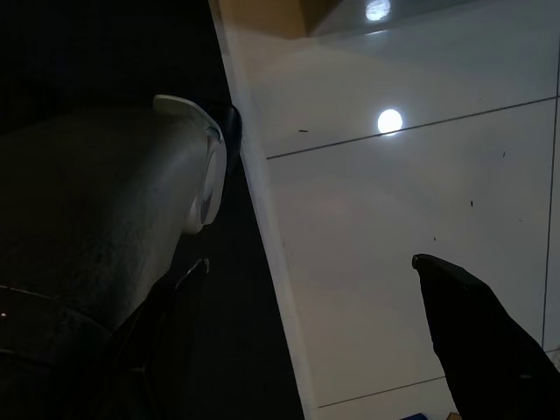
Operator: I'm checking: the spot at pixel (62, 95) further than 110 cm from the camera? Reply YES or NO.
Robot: NO
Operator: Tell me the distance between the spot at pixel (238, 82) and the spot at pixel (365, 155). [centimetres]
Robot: 25.1 cm
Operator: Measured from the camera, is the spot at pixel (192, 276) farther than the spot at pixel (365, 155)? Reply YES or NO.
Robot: NO
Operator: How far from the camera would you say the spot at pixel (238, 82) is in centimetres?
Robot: 55.3 cm
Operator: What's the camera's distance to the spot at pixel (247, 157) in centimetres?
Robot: 60.1 cm
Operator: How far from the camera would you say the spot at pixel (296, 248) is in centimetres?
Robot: 67.0 cm
